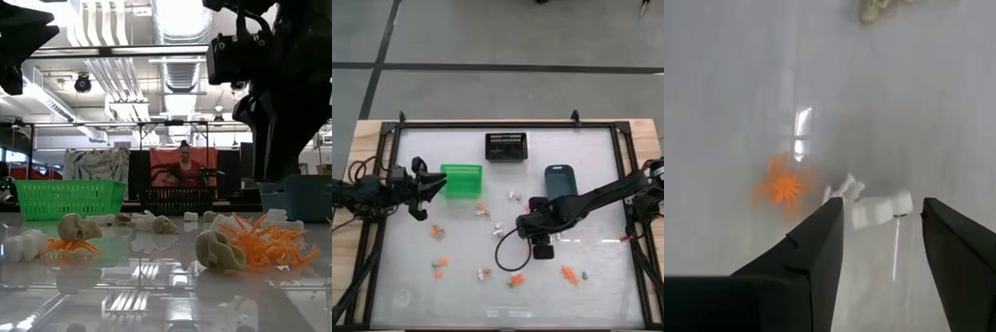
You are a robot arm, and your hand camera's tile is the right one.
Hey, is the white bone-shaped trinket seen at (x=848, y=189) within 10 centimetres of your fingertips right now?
yes
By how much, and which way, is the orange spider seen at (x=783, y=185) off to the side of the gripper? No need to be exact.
It's 5 centimetres left.
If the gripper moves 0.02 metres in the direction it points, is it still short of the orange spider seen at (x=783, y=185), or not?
yes
